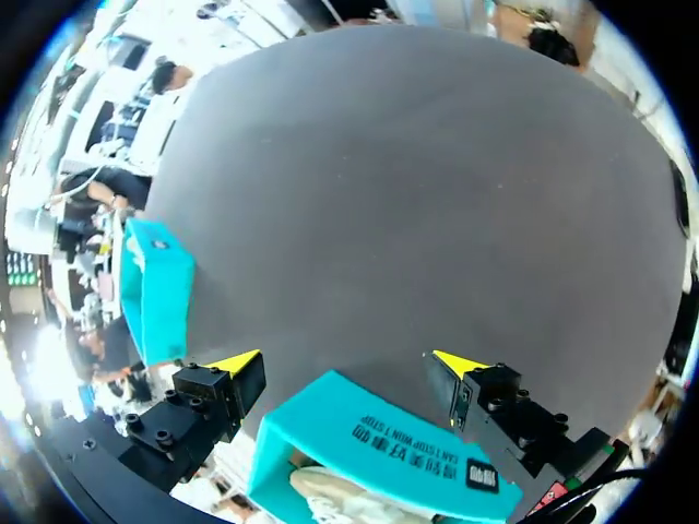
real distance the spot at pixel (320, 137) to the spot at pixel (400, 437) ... 43.5 cm.
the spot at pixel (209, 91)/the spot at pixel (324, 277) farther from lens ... The spot at pixel (209, 91).
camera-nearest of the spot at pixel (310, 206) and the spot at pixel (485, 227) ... The spot at pixel (485, 227).
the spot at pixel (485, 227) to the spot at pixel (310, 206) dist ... 23.8 cm.
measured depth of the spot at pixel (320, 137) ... 32.5 cm.
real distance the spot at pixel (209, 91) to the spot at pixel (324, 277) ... 84.4 cm.
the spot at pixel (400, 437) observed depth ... 21.3 cm.
